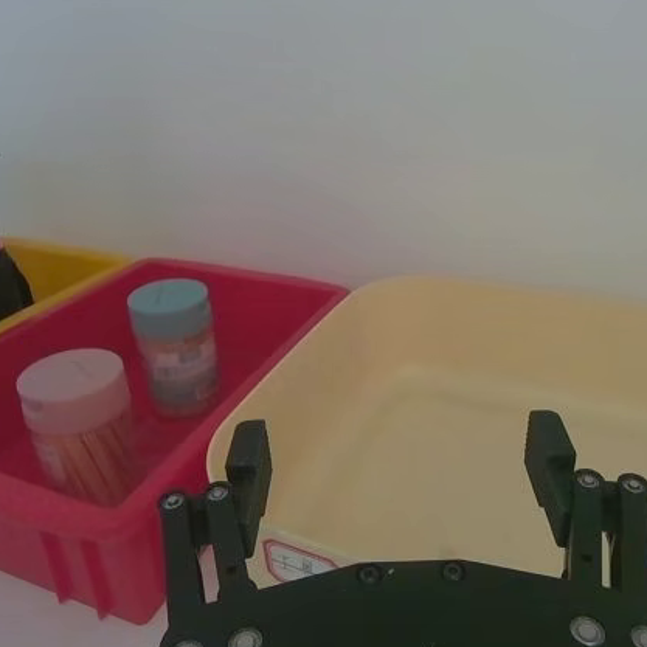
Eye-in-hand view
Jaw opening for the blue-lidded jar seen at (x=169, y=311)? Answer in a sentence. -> I'd estimate 4.3 cm.
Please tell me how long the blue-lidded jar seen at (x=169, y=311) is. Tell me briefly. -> Looks like 8.8 cm.
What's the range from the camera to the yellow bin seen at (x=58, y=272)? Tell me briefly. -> Around 48.7 cm.
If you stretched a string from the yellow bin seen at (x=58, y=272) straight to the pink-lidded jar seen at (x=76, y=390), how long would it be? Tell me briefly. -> 24.1 cm
